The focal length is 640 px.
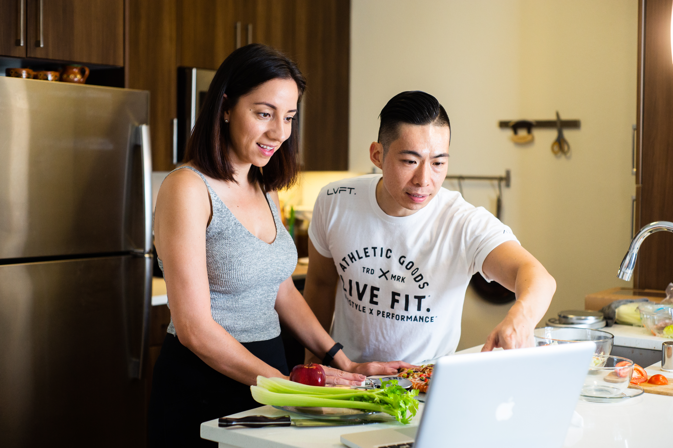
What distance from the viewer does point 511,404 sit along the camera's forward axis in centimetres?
91

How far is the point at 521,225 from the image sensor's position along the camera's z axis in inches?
134

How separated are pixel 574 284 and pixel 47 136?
2.51 meters

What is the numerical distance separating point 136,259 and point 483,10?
2253 millimetres

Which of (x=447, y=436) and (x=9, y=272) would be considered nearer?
(x=447, y=436)

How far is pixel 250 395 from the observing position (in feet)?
4.81

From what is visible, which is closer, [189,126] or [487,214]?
[487,214]

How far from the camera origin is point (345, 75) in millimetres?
3955

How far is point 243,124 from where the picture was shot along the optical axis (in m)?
1.45

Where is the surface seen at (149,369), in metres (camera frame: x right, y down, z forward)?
(-0.81, 0.63, 2.76)

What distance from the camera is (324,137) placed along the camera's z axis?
383cm

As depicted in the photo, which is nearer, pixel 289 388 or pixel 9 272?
pixel 289 388

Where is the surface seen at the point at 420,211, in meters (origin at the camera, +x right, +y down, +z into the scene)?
(0.22, -0.03, 1.67)

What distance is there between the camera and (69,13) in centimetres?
244

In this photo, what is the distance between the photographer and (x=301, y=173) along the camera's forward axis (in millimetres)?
2578

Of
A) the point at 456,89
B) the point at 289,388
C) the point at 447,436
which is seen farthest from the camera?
the point at 456,89

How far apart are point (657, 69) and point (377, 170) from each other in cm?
182

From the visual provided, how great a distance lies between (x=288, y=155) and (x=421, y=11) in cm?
232

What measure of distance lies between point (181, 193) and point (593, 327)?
4.87 feet

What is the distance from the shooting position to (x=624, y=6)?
3023 millimetres

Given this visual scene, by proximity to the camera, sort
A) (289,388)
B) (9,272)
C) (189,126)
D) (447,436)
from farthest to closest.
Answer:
(189,126), (9,272), (289,388), (447,436)

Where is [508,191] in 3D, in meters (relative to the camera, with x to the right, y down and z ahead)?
(0.92, -0.18, 3.43)

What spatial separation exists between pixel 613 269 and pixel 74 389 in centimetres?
249
